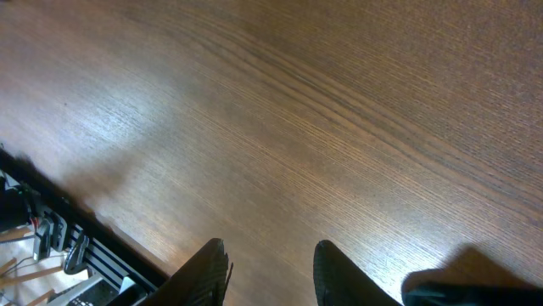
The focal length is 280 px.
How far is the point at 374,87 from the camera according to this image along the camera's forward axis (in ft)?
0.873

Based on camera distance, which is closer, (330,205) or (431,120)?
(431,120)

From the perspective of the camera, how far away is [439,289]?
270 millimetres

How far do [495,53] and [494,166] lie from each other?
97mm

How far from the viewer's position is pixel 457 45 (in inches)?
9.34

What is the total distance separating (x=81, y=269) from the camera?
45.5 cm

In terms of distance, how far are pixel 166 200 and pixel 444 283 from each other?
1.126ft

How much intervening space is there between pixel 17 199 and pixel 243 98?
1.358ft

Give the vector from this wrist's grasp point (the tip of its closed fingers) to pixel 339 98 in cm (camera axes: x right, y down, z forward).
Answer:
(7.2, -9.0, 18.4)

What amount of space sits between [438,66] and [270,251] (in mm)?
266

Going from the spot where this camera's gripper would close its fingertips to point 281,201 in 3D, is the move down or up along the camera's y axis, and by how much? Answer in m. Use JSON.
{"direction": "down", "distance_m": 0.023}

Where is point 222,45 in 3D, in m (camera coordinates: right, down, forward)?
(-0.053, -0.122, 0.313)

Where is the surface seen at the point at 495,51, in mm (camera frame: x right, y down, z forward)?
(191, -85, 229)

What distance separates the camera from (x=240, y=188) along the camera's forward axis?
338 mm

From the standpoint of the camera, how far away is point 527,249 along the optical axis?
246 millimetres

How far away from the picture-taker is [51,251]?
472 millimetres

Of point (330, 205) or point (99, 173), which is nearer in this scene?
point (330, 205)

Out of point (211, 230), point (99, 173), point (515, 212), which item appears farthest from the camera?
point (99, 173)

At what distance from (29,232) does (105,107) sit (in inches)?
11.27

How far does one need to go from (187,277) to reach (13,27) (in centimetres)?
57.3

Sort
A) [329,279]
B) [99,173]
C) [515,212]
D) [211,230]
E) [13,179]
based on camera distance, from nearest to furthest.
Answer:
[329,279], [515,212], [211,230], [99,173], [13,179]

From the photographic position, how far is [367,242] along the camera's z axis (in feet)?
0.968

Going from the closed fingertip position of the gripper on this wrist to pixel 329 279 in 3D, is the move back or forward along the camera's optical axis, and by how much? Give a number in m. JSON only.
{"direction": "back", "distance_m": 0.021}

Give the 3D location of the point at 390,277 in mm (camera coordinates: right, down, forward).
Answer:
(130, 134, 293)

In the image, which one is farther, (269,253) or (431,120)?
(269,253)

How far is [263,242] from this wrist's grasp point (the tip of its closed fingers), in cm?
25.7

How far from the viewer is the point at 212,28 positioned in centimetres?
31.4
